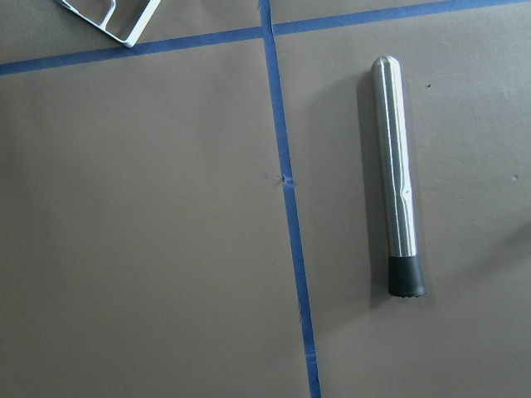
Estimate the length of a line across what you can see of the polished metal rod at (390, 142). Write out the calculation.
Real size ≈ 20.7 cm
Edge pixels: (381, 57), (407, 296)
Apparent size = √((407 - 381)² + (296 - 57)²) = 240 px
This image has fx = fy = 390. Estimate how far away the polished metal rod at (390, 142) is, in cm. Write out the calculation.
Depth = focal length · real size / apparent size = 390 · 20.7 / 240 = 33.6 cm
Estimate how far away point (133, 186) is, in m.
0.352
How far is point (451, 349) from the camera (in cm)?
36.2
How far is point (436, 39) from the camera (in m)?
0.342
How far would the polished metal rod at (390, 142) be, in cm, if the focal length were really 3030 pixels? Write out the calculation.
Depth = focal length · real size / apparent size = 3030 · 20.7 / 240 = 261.3 cm
